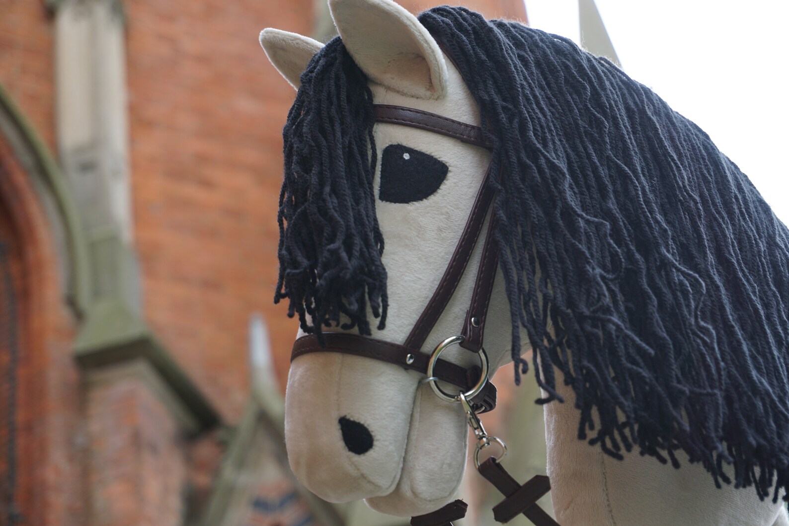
distance camera the black felt eye
I need it in m. Leave out the unit.
1.011

Tell me how far into the scene the black yarn forelock seen at [331, 200] sits, measured from the camera. I need it in m. Leave out the unit.
0.976

How much distance separates the camera from the silver metal ring seen at [435, 384] in m? Leave out the unit.
0.976

Pixel [397, 210] closer than 0.6 metres to the lens? (yes/no)
No

What depth does the camera see pixel [595, 405] at in m? Leave out the unit.
0.973

Length of the straight line joining pixel [524, 320] and the black felt eye seen at [409, 174] in m? Leave out the unit.
0.122

Give me the depth of pixel [607, 207]. I need it in m. Leave out the unit.
0.998

need distance the silver metal ring seen at [435, 384] to the black yarn forelock seen at [331, 200]
I need it in m. Leave out the unit.
0.131

